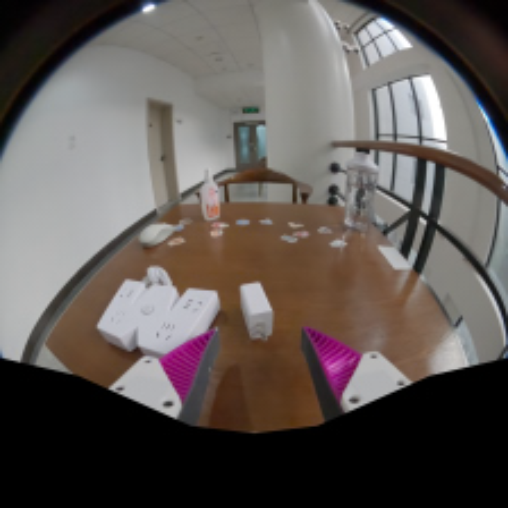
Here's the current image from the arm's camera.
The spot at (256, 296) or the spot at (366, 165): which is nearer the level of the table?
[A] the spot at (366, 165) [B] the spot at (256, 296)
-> [B] the spot at (256, 296)
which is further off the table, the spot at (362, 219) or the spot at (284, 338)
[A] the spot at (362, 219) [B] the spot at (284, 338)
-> [A] the spot at (362, 219)
